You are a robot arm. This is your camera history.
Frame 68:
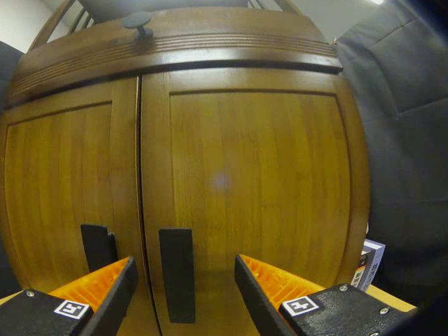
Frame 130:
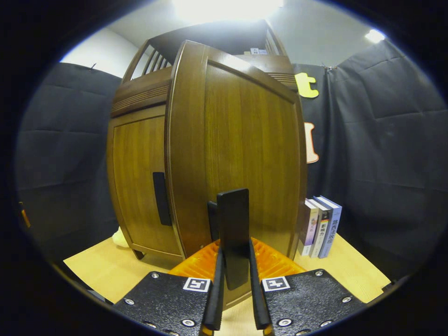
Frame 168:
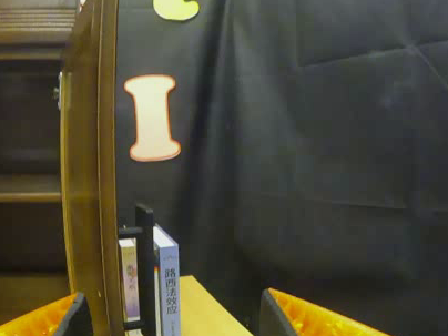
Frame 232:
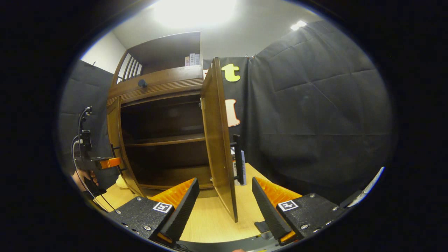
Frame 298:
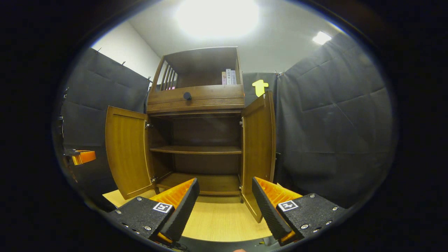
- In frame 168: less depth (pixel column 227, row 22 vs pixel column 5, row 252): Pixel column 5, row 252.
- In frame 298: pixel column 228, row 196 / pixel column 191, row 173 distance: 15.7 inches.
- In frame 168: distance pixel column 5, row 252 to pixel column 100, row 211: 29.7 inches.
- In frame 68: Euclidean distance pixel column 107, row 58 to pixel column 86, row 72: 1.4 inches.
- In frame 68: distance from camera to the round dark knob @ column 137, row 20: 6.9 inches.
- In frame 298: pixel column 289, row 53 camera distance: 47.2 inches.
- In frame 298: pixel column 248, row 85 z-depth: 53.2 inches.
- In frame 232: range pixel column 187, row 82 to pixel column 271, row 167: 36.9 inches.
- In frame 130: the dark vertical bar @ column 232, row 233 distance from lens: 4.8 inches.
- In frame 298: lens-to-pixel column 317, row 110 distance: 24.1 inches.
